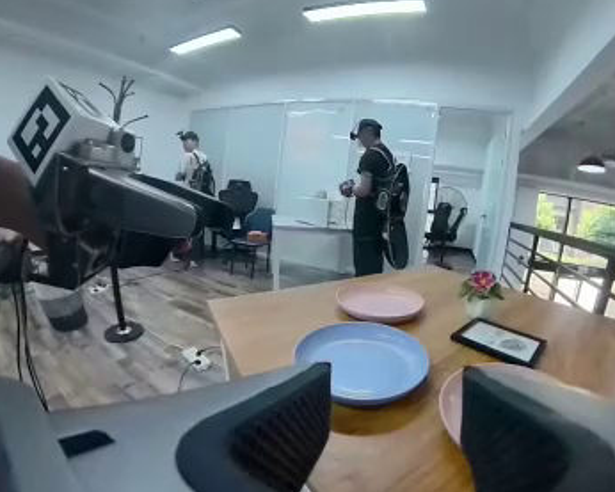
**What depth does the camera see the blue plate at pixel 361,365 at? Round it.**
Relative to the camera, the blue plate at pixel 361,365 sits at a depth of 47 cm.

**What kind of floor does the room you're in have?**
Wood-look plank flooring.

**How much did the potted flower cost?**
I can't tell from the photo.

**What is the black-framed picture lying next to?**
It is lying next to the small pot of flowers.

